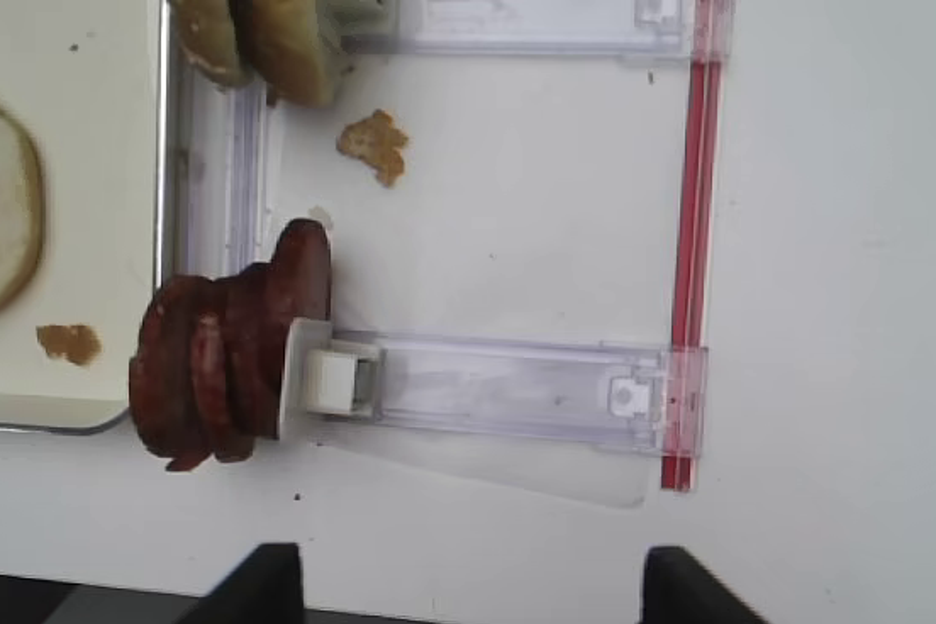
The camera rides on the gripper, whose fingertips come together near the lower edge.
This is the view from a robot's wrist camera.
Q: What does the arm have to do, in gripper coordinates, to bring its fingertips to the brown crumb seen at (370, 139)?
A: 1.4 in to the left, 1.8 in up, 8.3 in forward
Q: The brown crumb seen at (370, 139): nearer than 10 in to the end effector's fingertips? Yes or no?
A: yes
